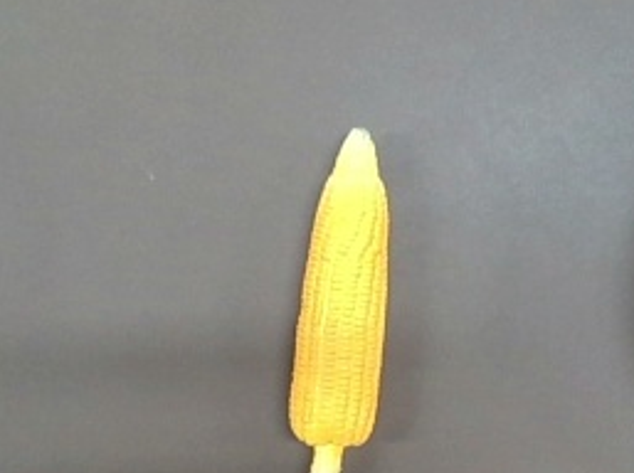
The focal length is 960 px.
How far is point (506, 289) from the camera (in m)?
0.564
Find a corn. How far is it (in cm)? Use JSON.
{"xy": [334, 400], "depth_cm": 53.7}
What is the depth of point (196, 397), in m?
0.577
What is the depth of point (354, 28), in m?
0.544
